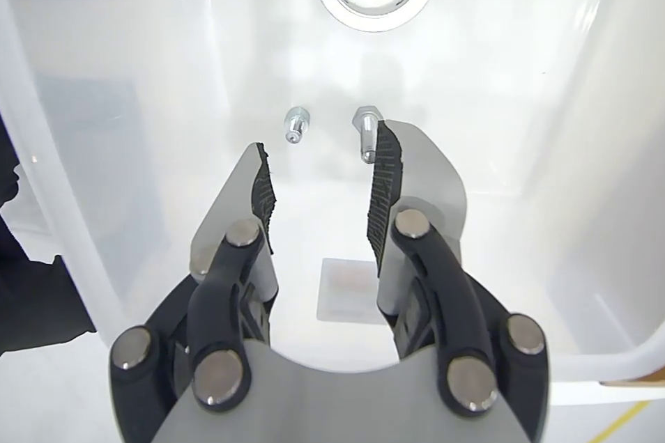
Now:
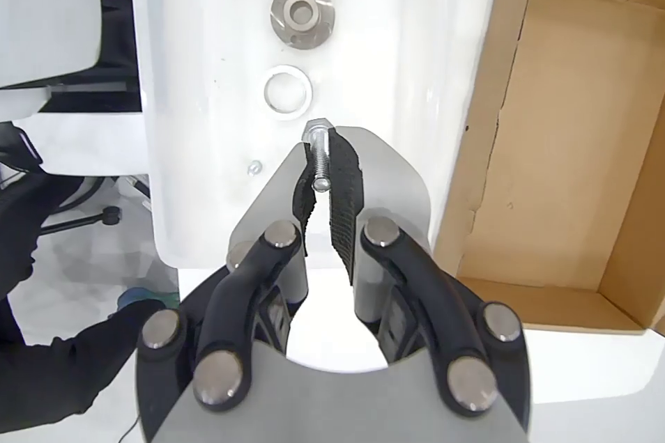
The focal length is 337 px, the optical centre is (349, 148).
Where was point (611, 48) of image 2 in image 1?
out of view
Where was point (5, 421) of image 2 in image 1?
[13, 341]
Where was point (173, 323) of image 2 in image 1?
on the gripper
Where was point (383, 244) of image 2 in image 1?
on the gripper
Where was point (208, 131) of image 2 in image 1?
[206, 43]
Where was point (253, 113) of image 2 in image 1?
[299, 9]
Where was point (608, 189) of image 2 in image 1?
out of view
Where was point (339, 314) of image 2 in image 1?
hidden
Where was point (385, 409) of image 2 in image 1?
on the gripper
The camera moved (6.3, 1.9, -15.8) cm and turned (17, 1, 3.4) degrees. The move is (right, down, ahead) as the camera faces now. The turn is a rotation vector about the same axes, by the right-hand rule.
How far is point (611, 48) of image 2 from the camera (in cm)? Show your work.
In image 1: out of view, so can't triangulate
Depth by eye: about 30.8 cm
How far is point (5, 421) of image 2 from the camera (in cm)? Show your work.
In image 1: (13, 341)
Lens distortion: too large to triangulate
Depth by eye: about 62.5 cm
